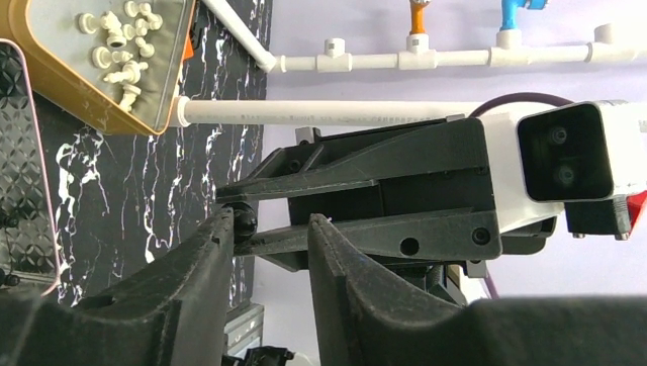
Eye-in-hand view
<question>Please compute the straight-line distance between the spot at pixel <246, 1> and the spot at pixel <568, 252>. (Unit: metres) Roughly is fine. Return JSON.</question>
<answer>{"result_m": 0.72}</answer>
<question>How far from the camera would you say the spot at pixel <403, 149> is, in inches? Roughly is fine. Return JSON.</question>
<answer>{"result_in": 8}</answer>
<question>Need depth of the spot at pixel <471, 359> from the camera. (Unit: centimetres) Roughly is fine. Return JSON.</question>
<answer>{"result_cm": 4}</answer>
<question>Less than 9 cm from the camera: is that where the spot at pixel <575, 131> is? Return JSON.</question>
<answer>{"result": false}</answer>
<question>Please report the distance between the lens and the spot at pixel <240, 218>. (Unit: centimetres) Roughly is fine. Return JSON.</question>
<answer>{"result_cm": 16}</answer>
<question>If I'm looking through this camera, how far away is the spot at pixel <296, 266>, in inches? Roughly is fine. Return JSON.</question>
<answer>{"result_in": 9}</answer>
